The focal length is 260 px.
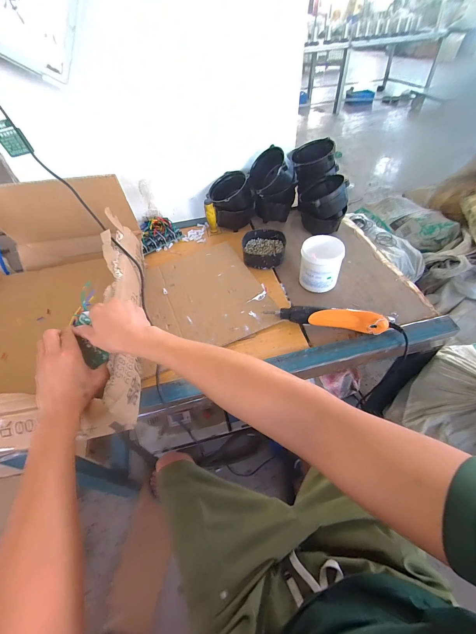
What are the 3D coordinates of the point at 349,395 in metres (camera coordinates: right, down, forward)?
(0.486, 0.342, 1.140)

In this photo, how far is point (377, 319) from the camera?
54.0cm

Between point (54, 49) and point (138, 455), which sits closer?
point (54, 49)

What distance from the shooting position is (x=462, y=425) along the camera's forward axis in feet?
1.989

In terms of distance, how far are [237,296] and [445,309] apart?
4.453 ft

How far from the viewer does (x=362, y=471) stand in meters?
0.225

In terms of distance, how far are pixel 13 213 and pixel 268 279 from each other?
0.679 meters

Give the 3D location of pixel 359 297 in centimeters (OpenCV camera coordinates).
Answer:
(29.5, -4.7, 63.8)

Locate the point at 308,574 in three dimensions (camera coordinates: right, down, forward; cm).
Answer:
(11.6, 42.2, 42.9)

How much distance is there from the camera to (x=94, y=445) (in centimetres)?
112.1

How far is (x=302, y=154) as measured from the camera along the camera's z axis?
2.638 feet

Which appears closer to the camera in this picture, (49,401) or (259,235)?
(49,401)

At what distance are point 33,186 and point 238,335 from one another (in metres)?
0.637

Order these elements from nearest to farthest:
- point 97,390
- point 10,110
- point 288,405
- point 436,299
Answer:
point 288,405 < point 97,390 < point 10,110 < point 436,299

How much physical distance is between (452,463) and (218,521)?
46.2 cm

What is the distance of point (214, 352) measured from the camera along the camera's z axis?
32.5 cm

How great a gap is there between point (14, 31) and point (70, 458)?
765 mm

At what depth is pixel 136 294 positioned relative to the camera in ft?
1.875

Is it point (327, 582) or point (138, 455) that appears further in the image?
point (138, 455)

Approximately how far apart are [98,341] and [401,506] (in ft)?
1.318

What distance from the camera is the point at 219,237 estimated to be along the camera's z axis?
84.7 centimetres

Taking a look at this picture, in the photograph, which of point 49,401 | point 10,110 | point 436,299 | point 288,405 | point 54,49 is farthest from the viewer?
point 436,299

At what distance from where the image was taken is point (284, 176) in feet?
2.418
